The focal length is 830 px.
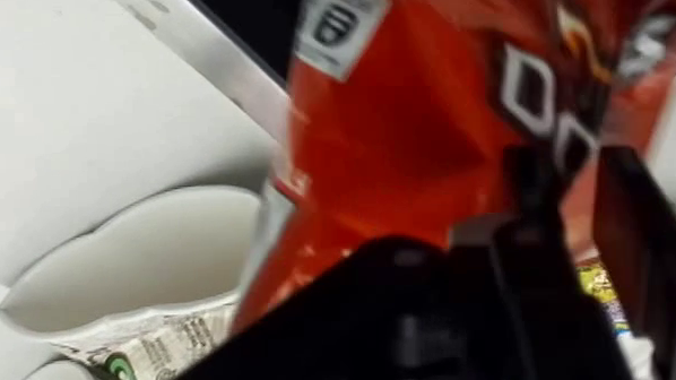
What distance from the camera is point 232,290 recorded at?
291 mm

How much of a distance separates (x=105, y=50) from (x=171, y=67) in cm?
2.1

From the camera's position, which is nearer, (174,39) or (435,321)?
(435,321)

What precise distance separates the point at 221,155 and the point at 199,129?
0.01m

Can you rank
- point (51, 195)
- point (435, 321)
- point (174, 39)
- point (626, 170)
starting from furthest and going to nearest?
point (51, 195), point (174, 39), point (626, 170), point (435, 321)

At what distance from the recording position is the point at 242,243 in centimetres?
31.2

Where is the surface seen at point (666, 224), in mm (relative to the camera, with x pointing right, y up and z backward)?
(54, -6, -133)

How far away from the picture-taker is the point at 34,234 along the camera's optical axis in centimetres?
32.1

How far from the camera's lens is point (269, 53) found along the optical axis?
0.29m

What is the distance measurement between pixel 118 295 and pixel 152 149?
55 mm

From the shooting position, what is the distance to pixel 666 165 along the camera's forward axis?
1.233 ft

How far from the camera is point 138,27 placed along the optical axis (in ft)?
0.88

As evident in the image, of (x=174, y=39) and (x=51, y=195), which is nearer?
(x=174, y=39)

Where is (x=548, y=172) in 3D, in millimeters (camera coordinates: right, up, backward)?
(41, 3, -159)

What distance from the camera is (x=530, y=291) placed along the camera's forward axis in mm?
105

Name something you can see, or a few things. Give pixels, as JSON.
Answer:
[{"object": "packet", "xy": [413, 103]}]

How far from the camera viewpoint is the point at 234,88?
0.29 metres

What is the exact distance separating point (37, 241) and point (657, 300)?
0.25m
